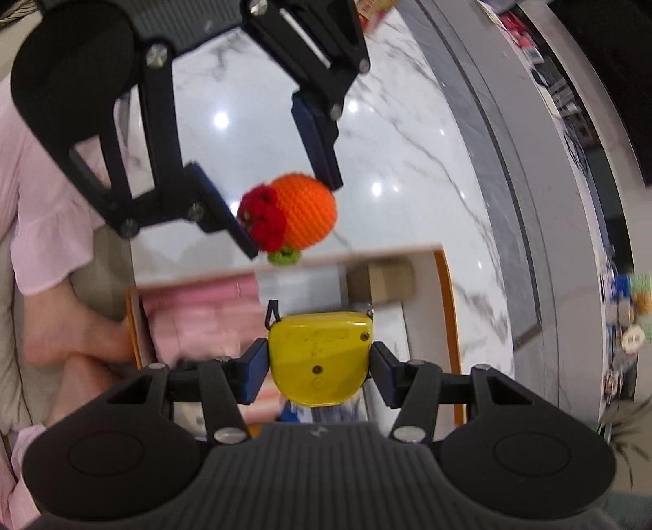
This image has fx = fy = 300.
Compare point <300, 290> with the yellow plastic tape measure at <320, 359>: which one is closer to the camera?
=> the yellow plastic tape measure at <320, 359>
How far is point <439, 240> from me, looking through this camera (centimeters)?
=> 46.1 cm
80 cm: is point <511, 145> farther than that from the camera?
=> yes
